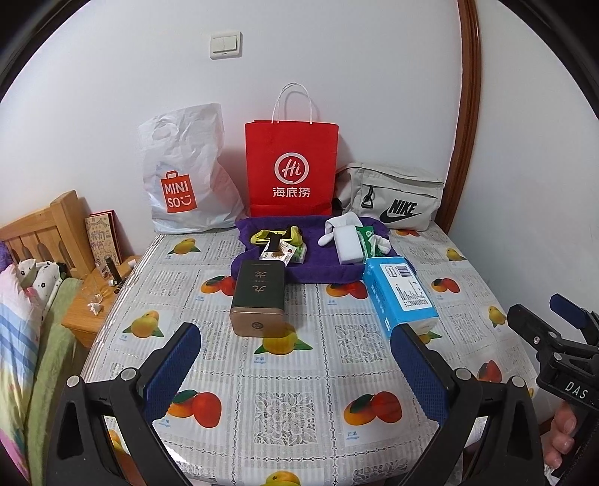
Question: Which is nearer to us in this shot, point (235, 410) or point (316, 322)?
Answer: point (235, 410)

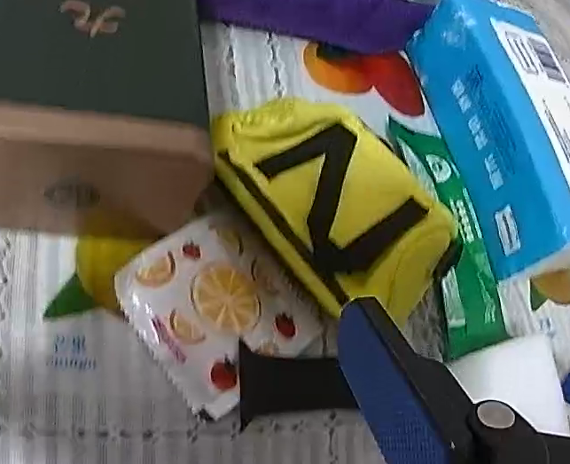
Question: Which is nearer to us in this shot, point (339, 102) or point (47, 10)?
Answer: point (47, 10)

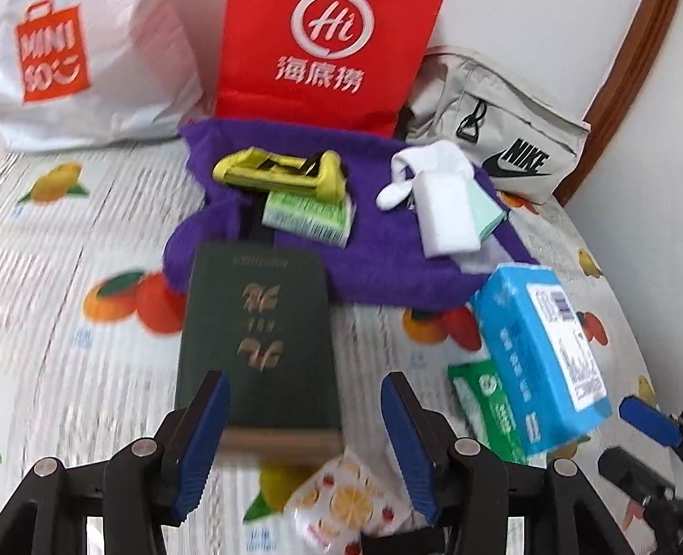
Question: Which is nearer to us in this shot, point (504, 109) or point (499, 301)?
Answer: point (499, 301)

